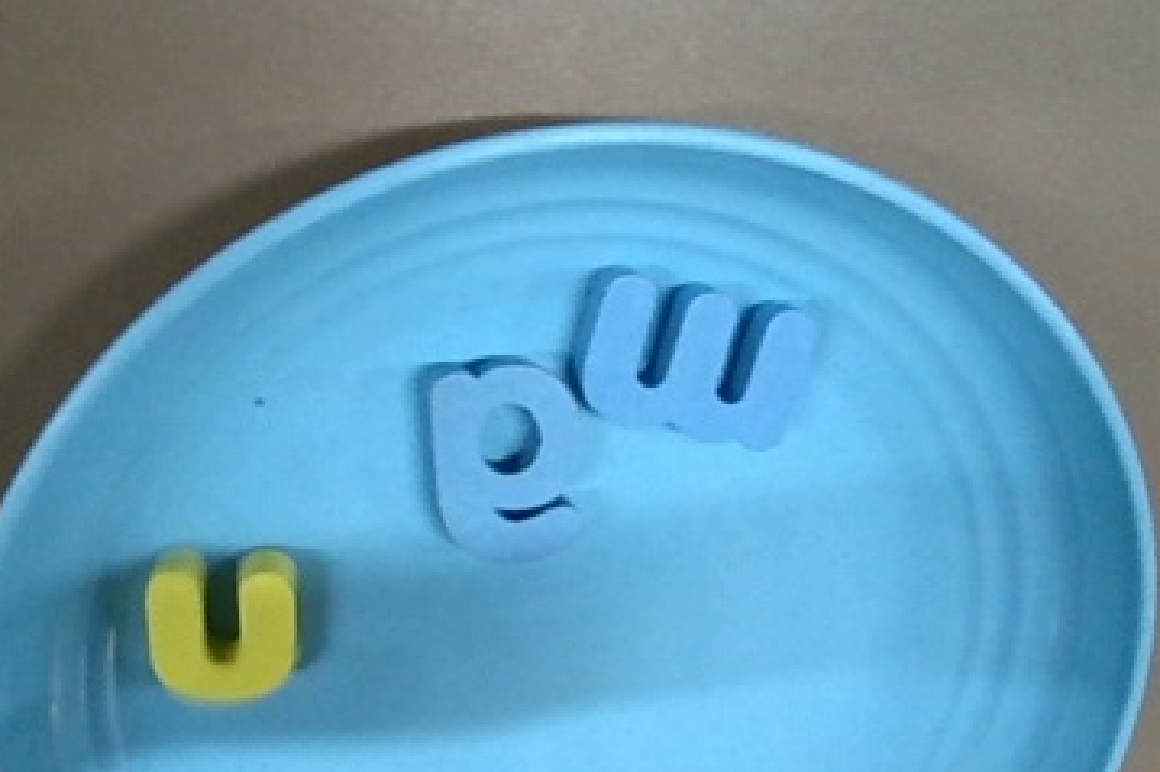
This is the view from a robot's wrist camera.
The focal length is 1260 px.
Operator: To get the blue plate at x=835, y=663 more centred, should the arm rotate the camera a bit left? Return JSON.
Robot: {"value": "no"}
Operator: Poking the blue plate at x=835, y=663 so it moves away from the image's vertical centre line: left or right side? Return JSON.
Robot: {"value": "left"}
